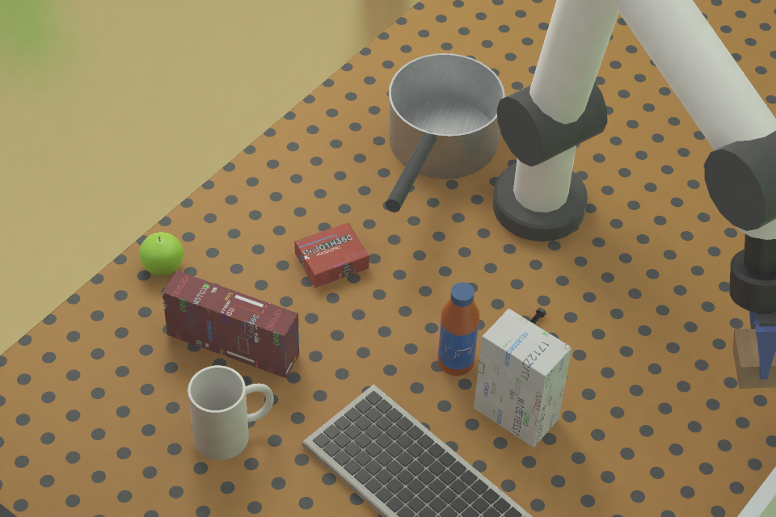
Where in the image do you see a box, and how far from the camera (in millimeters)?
[521, 377], 2093 millimeters

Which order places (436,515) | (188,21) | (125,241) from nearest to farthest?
(436,515), (125,241), (188,21)

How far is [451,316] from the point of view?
2163 mm

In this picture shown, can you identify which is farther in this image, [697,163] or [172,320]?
[697,163]

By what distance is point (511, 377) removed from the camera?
2.108m

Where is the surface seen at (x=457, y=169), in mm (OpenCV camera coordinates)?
(101, -131, 2459)

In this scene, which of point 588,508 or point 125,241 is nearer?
point 588,508

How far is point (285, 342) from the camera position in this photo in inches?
85.77

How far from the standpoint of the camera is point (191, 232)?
2.396 meters

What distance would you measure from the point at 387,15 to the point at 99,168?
30.32 inches

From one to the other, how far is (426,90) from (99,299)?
1.974ft

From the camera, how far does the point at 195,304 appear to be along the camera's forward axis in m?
2.196

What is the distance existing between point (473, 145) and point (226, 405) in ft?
1.794

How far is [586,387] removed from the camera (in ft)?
7.358

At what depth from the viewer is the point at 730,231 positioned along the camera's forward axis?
2423mm

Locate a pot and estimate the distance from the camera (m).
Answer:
[442, 109], 2.559 m

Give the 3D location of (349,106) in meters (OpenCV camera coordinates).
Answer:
(-0.059, -0.233, 2.564)

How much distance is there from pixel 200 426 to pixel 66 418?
0.203 m

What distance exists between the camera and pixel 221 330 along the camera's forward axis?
221.6 cm
